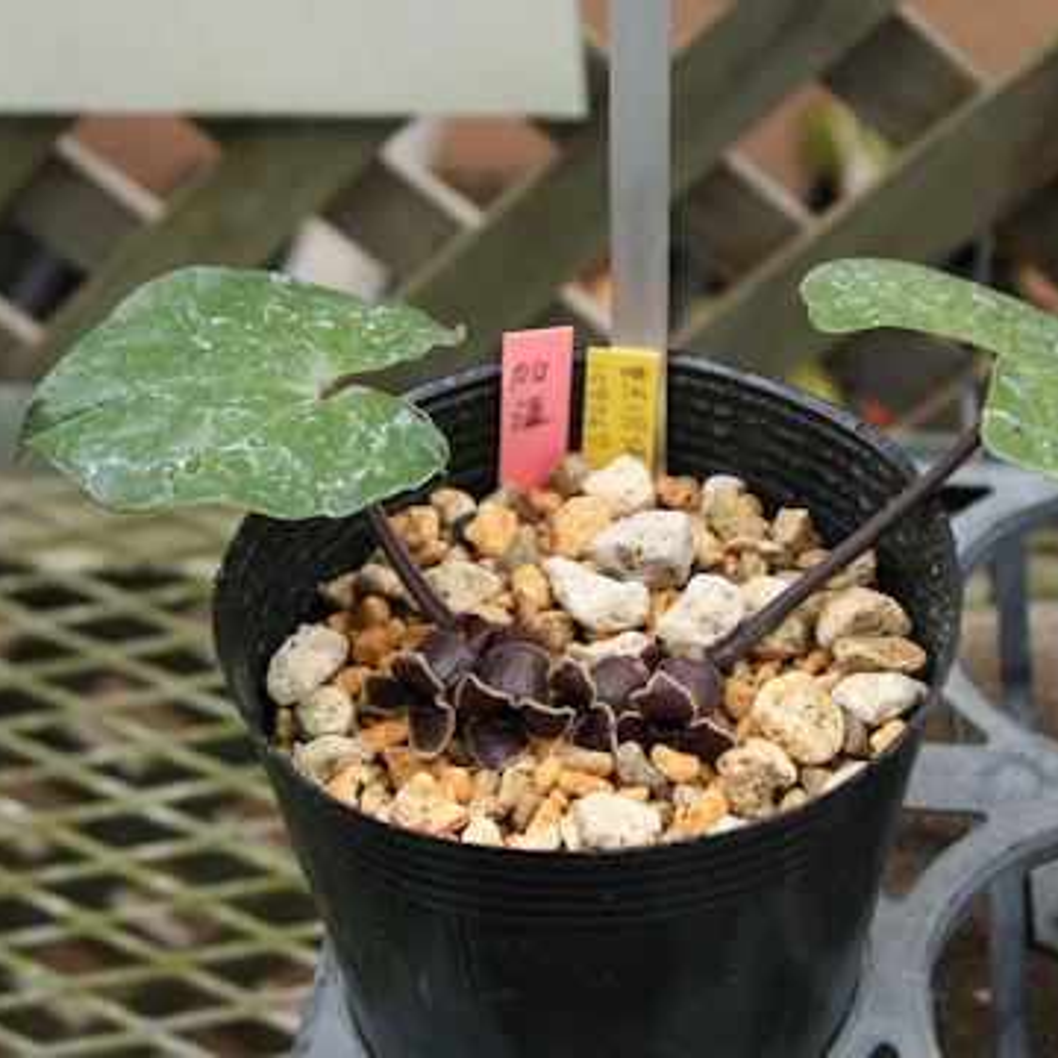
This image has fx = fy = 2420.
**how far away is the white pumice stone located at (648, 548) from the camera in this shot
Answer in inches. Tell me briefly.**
Roughly 16.1 inches from the viewpoint.

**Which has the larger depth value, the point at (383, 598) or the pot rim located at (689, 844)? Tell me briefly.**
Probably the point at (383, 598).

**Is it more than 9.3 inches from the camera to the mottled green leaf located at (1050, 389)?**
yes

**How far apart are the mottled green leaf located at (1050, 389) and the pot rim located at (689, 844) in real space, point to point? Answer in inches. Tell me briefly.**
Roughly 3.6 inches.

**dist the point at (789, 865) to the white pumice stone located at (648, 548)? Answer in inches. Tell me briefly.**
Estimated: 3.0 inches.

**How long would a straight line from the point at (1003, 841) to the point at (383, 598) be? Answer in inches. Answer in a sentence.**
I get 4.5 inches.

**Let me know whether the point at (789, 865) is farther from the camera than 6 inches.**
yes

